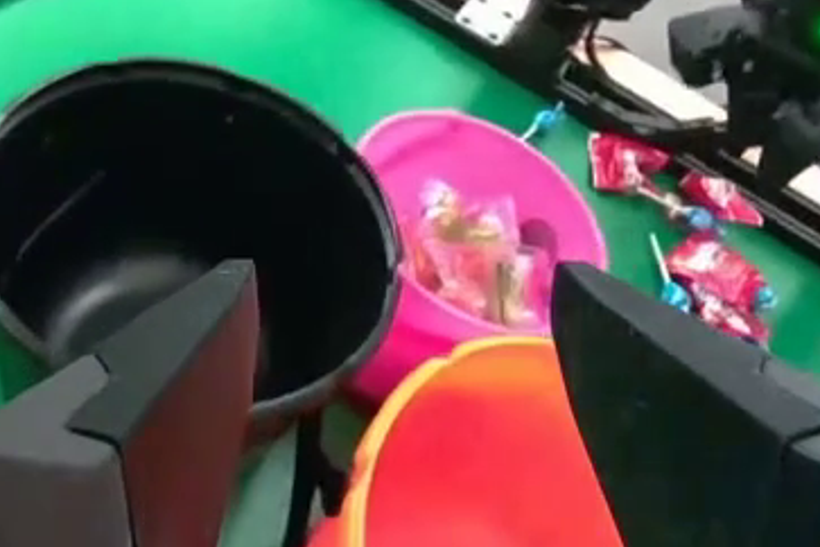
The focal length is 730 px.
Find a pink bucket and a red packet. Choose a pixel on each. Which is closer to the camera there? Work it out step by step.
Pink bucket: pixel (421, 145), depth ≈ 42.5 cm
Red packet: pixel (712, 190), depth ≈ 65.1 cm
Compare the depths: 42.5 < 65.1
Answer: pink bucket
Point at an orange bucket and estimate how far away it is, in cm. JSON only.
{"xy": [475, 496], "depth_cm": 35.1}
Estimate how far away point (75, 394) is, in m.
0.07
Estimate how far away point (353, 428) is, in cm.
39.7
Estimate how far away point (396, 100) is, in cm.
61.7
